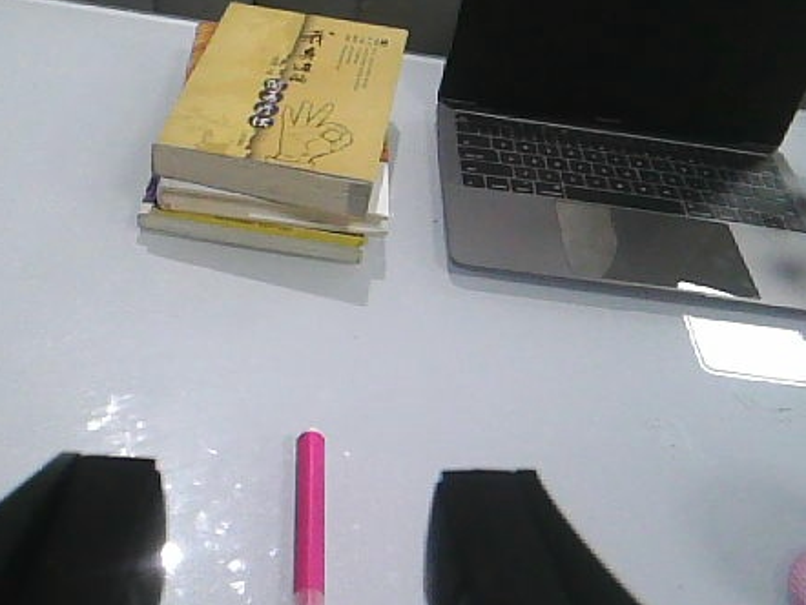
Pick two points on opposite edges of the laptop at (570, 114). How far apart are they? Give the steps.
Real size ≈ 29.8 cm
Edge pixels: (438, 111), (790, 119)
Size in the image = √((790 − 438)² + (119 − 111)²) = 352 px
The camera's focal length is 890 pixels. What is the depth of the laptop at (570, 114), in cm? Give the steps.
Depth = focal length × real size / size in the image = 890 × 29.8 / 352 = 75.3 cm
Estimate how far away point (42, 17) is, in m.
0.781
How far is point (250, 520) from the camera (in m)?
0.458
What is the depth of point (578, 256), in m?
0.636
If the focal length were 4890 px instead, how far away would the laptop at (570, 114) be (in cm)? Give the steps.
Depth = focal length × real size / size in the image = 4890 × 29.8 / 352 = 414.0 cm
